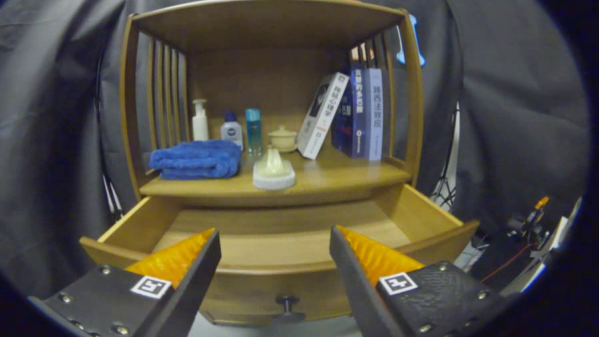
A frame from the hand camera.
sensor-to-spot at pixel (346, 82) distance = 19.6 inches
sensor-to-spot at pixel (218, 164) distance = 15.2 inches
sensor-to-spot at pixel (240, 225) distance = 17.0 inches
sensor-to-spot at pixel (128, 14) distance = 16.4 inches
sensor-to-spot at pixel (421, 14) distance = 26.4 inches
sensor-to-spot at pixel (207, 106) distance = 24.3 inches
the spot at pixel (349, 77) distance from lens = 19.5 inches
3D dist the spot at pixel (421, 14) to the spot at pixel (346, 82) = 31.4 inches
